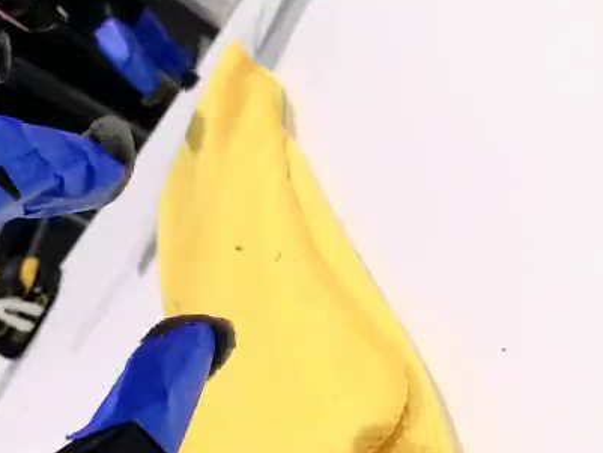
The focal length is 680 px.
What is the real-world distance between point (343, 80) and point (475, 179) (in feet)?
0.53

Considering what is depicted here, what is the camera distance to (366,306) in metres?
0.25

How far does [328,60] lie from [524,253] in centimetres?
24.4

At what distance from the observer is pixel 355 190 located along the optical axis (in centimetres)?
30.7

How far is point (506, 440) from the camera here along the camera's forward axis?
17.4cm

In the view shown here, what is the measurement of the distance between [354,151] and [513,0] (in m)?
0.09

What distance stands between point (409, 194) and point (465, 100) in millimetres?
42

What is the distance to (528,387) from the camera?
17.7 centimetres

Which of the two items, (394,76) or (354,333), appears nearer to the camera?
(354,333)

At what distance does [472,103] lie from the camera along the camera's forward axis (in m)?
0.26

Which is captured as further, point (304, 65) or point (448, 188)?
point (304, 65)

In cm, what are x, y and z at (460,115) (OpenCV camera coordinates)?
(6.1, -4.2, 26.6)

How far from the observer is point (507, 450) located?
0.565 ft

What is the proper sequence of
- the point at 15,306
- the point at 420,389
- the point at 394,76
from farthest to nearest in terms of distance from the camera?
the point at 15,306 > the point at 394,76 > the point at 420,389

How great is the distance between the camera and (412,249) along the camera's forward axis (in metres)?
0.25

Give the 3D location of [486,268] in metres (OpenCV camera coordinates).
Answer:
(0.056, 0.013, 0.211)

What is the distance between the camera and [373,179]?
0.30 metres
